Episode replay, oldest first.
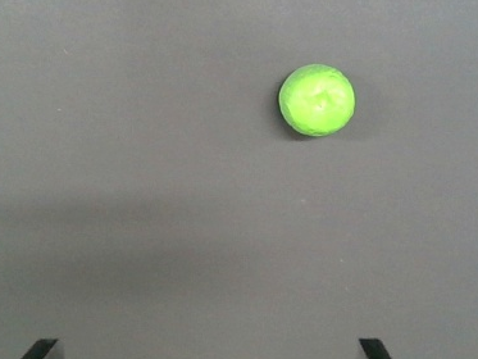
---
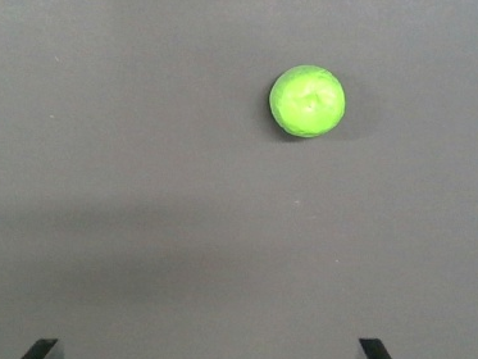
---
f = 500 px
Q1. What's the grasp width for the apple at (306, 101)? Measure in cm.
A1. Roughly 7.5 cm

